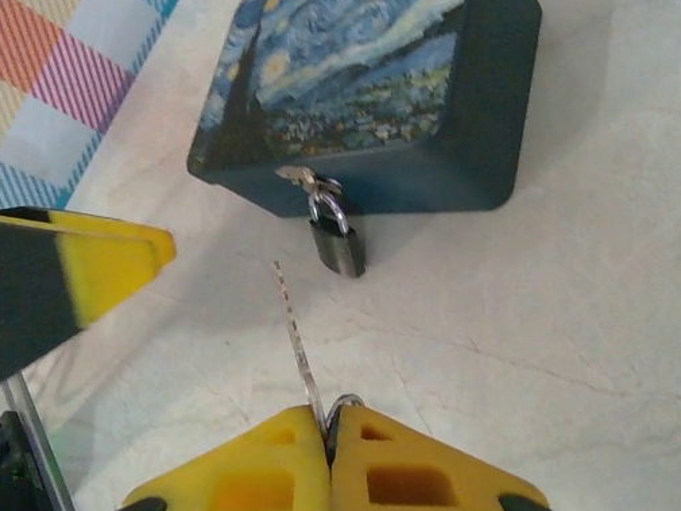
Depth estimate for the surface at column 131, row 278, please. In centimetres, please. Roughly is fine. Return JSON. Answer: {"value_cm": 20}
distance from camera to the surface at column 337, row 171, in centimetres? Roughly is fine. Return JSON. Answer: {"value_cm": 25}
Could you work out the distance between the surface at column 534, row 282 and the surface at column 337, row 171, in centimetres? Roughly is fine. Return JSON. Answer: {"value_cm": 10}
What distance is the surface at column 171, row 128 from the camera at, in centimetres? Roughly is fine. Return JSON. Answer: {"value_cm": 50}
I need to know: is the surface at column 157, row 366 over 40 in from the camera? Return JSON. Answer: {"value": false}
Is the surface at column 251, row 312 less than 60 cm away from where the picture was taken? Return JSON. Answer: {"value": true}
